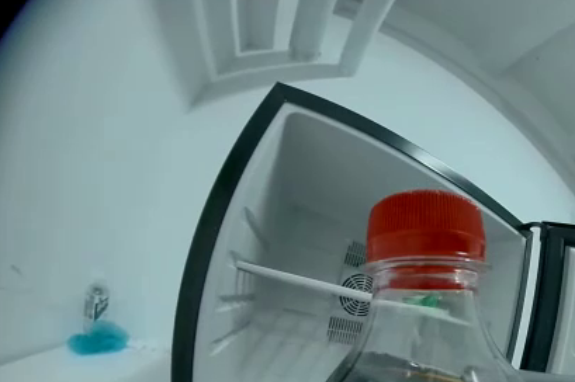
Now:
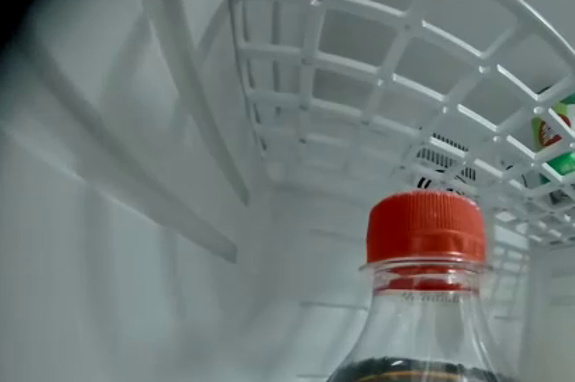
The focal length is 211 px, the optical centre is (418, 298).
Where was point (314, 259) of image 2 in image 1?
[285, 322]
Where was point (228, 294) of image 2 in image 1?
[248, 339]
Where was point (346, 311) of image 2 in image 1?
[298, 347]
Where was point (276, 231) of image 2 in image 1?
[268, 308]
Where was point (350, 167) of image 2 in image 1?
[306, 275]
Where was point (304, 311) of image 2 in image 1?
[279, 345]
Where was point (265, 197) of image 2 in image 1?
[263, 292]
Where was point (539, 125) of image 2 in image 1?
hidden
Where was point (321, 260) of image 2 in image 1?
[289, 323]
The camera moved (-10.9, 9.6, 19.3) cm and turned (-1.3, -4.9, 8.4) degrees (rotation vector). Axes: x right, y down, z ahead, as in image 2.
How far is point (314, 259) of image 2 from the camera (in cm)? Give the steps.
Match in image 1: (285, 322)
Lens distortion: too large to triangulate
Depth by eye ≈ 16.0 cm
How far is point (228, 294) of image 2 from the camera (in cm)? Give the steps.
Match in image 1: (248, 339)
Lens distortion: too large to triangulate
Depth by eye ≈ 10.9 cm
